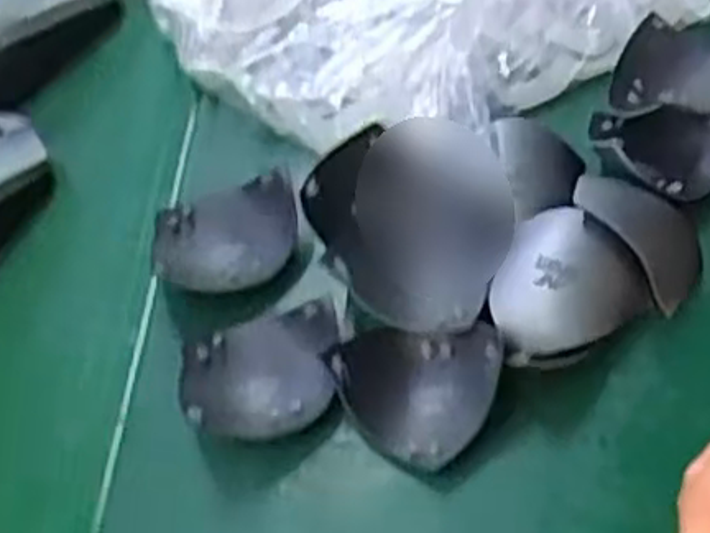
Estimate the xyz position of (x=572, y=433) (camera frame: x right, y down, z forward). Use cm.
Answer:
(7.8, 6.0, 37.8)

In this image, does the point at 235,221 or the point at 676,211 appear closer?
the point at 676,211

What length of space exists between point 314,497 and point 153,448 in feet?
0.205

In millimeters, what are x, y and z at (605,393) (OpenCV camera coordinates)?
(91, 46, 381)

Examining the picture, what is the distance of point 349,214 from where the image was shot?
42.1cm

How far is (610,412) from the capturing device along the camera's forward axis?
379 millimetres

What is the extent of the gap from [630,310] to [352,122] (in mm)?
150

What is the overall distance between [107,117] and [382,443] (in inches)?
8.83

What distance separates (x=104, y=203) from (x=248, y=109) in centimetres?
7.6

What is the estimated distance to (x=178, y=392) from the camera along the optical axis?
413mm

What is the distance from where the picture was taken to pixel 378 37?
464 mm

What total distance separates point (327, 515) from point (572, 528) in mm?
85

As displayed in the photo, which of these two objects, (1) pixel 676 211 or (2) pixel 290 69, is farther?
(2) pixel 290 69

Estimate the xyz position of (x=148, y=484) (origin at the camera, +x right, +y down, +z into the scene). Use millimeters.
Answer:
(-69, 78, 403)

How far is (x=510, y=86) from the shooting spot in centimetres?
46.8

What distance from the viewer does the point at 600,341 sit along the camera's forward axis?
0.387m

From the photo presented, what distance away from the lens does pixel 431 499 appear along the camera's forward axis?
374 millimetres

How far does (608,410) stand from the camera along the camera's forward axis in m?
0.379

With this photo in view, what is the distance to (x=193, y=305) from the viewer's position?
42.6cm

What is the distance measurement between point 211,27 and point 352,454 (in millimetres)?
212
